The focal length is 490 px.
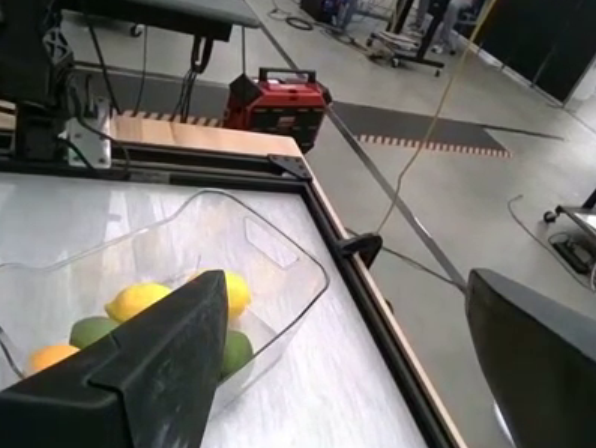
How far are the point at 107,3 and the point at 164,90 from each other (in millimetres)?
1820

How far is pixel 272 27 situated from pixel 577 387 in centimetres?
463.1

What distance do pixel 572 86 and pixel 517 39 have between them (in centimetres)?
82.2

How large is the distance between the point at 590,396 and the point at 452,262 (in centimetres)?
243.0

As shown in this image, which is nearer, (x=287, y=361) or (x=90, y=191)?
(x=287, y=361)

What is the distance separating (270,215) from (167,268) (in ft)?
0.622

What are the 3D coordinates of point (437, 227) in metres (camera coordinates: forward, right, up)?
(2.583, 0.733, -0.018)

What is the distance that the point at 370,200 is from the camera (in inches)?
101.96

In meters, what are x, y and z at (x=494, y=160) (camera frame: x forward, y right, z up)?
(3.625, 1.459, 0.475)

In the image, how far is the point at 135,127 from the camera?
74.7 centimetres

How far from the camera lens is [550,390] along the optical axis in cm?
7.8

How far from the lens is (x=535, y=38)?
5.427 meters

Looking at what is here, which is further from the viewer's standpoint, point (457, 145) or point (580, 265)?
point (457, 145)

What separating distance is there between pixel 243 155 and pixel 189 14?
0.337 metres

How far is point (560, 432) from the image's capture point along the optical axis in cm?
7.5

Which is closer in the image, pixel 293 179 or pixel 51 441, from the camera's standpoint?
pixel 51 441

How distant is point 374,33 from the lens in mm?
4843

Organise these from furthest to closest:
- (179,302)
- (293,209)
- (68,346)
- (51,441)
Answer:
1. (293,209)
2. (68,346)
3. (179,302)
4. (51,441)

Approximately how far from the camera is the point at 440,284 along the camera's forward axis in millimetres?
2213

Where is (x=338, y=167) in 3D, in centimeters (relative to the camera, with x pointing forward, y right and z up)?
(276.2, 22.7, 31.8)

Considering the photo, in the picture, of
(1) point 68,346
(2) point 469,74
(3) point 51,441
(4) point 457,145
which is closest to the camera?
(3) point 51,441

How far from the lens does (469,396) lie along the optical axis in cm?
175.6

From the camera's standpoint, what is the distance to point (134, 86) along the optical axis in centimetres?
252.9
